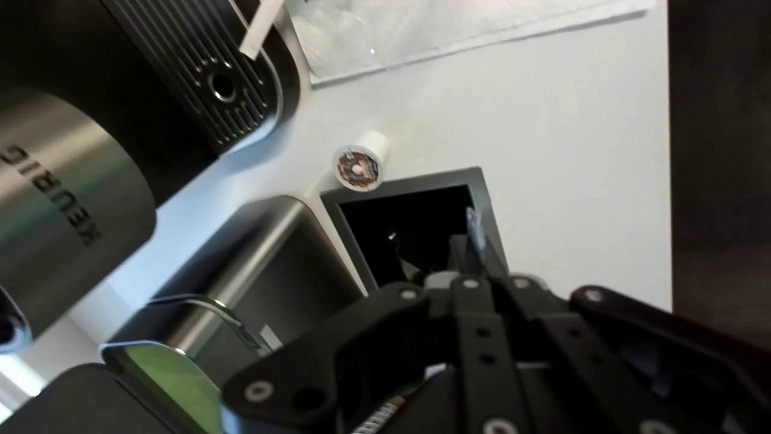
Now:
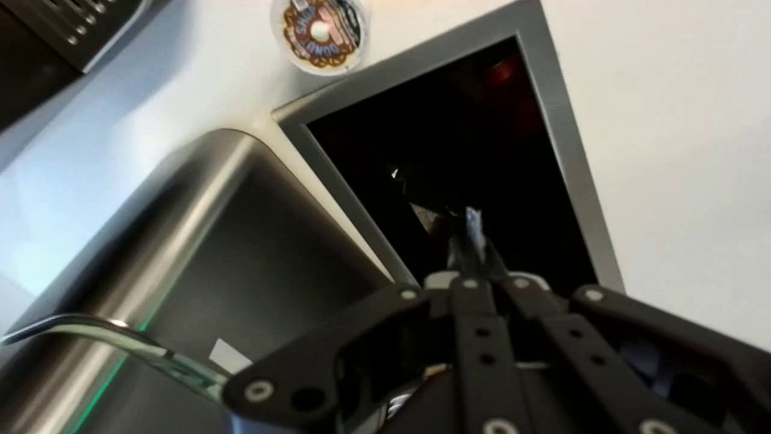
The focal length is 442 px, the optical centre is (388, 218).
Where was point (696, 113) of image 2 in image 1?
[568, 246]
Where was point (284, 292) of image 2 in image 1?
[303, 305]
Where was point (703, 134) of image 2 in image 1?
[573, 259]
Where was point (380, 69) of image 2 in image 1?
[389, 184]
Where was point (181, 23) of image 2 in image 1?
[279, 136]
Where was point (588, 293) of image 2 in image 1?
on the gripper
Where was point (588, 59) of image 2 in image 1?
[506, 205]
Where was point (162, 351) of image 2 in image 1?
[239, 323]
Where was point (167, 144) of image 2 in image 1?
[248, 196]
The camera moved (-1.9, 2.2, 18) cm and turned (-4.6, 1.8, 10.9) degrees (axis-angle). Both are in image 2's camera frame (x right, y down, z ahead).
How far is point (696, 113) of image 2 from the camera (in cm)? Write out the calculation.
Same point in image 1: (568, 246)
Lens distortion: small
With the camera's turn undone = (568, 246) rotated by (4.6, -1.8, -10.9) degrees = (551, 178)
Shift in x = 551 - 696 = -145 px
Pixels from centre = 551 - 388 = 163 px
Depth = (focal length × move right - pixels from centre × move ahead) / shift = (442 × (-1.9) - 163 × 18) / (-145) = (-839.8 - 2934) / (-145) = -3773.8 / (-145) = 26.0 cm
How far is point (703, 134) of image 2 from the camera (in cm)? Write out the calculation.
Same point in image 1: (573, 259)
Lens distortion: small
With the camera's turn undone = (573, 259) rotated by (4.6, -1.8, -10.9) degrees = (558, 189)
Shift in x = 558 - 703 = -145 px
Pixels from centre = 558 - 388 = 170 px
Depth = (focal length × move right - pixels from centre × move ahead) / shift = (442 × (-1.9) - 170 × 18) / (-145) = (-839.8 - 3060) / (-145) = -3899.8 / (-145) = 26.9 cm
